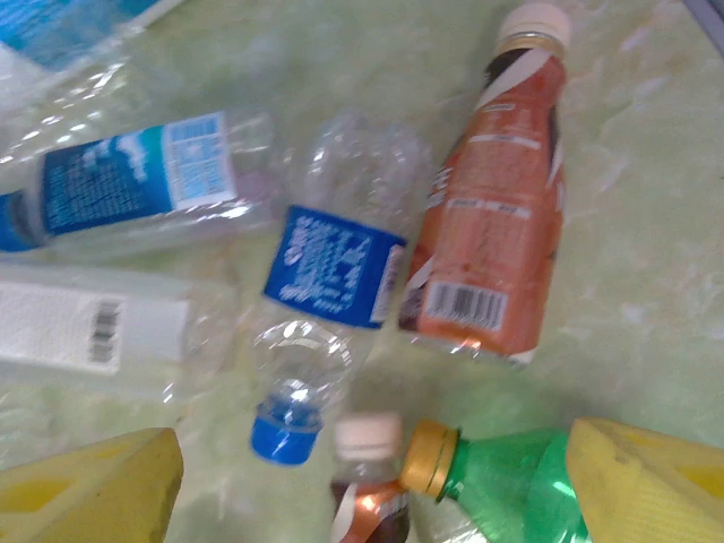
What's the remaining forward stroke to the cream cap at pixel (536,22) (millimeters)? Approx. 157 mm
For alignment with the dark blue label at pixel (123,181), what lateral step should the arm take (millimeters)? Left by 109 mm
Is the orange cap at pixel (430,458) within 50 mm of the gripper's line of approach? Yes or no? No
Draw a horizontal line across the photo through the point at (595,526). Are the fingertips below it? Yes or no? No
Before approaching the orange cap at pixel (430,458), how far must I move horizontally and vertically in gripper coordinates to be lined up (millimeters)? Right by 25 mm; down by 75 mm
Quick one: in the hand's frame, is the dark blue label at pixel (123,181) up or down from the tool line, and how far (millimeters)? Up by 27 mm
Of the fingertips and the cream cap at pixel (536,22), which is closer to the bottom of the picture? The fingertips
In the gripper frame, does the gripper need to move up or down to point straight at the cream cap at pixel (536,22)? Up
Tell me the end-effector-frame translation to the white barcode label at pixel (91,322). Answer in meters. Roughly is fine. Left by 0.12 m; down by 0.03 m; forward by 0.09 m
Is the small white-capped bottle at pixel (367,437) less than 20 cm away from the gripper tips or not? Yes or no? Yes
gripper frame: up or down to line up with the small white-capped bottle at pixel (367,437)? Down
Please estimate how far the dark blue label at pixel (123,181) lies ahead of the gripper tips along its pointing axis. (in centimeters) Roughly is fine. Approx. 12 cm
